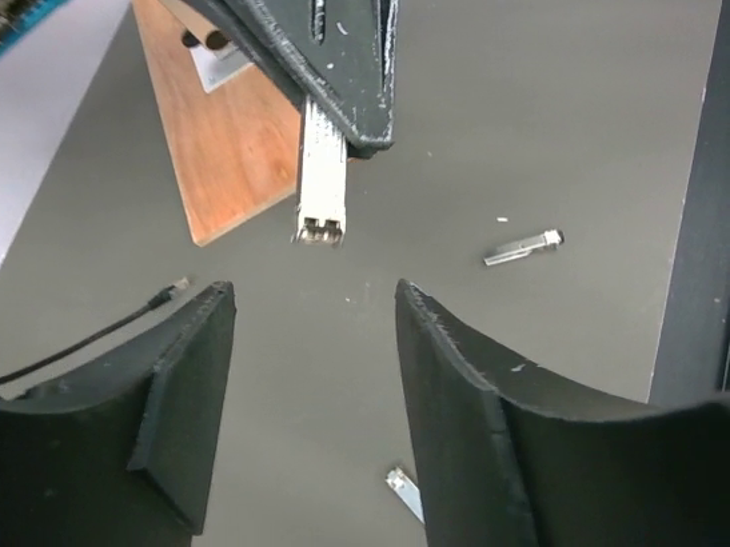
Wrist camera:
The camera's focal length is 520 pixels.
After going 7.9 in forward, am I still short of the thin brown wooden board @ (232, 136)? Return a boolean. true
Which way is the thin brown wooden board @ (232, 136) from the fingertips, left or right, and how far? Should be 8.7 cm to the left.
